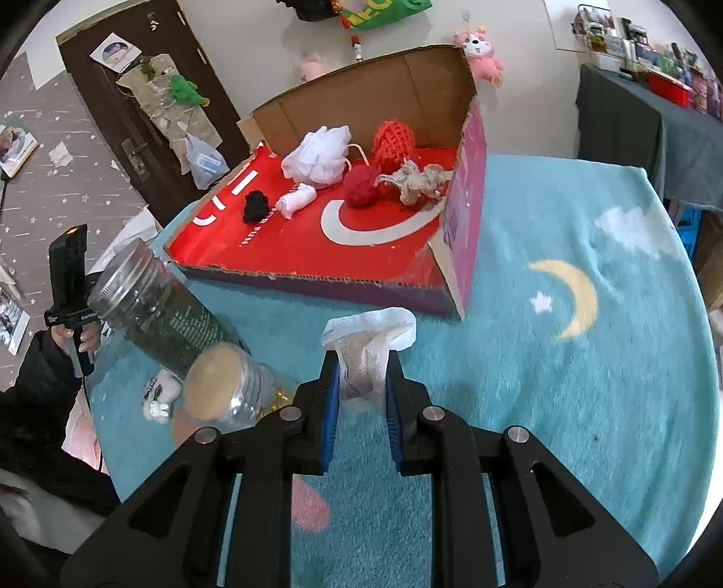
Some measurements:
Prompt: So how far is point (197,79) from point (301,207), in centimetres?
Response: Roughly 162.0 centimetres.

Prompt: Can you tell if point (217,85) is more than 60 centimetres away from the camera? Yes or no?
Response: Yes.

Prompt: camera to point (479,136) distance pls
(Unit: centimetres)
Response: Roughly 22.5 centimetres.

